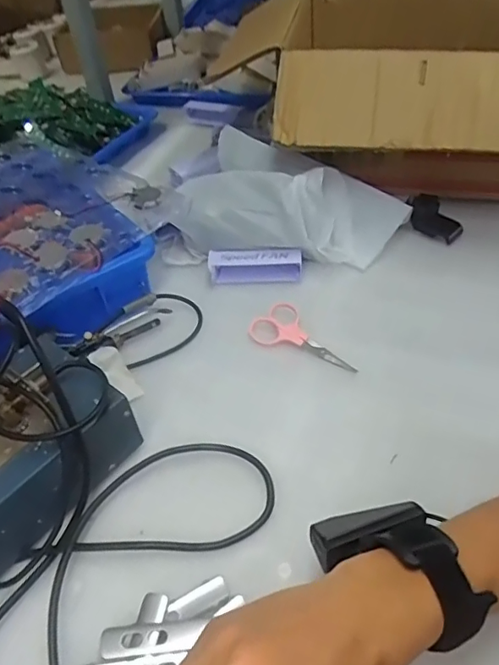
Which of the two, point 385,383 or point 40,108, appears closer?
point 385,383

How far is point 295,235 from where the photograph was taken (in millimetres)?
564

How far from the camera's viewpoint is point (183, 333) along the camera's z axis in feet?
1.77

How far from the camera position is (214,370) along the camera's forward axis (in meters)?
0.51

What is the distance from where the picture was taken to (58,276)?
480mm

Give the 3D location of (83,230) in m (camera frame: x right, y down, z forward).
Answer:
(-0.160, -0.098, 0.513)

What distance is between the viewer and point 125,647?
34.0 centimetres

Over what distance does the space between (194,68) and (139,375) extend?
62.6cm

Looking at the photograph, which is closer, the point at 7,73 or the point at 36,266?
the point at 36,266

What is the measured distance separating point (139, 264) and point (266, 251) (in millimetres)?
140

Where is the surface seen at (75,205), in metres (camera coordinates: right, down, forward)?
(-0.186, -0.136, 0.570)

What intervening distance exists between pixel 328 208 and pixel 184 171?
0.23 meters

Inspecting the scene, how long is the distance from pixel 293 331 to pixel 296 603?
0.30 meters

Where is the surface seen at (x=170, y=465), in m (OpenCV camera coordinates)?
(-0.064, 0.107, 0.428)

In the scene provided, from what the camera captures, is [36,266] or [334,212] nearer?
[36,266]

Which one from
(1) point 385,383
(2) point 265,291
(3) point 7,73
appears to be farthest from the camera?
(3) point 7,73

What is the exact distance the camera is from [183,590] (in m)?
0.37

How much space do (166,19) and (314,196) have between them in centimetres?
74.2

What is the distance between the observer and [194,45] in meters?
0.88

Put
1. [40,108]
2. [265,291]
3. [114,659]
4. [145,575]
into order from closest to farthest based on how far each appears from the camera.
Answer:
[114,659], [145,575], [265,291], [40,108]

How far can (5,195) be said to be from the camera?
58.5 cm

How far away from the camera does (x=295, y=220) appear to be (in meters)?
0.55

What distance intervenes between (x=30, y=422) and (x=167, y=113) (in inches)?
24.62
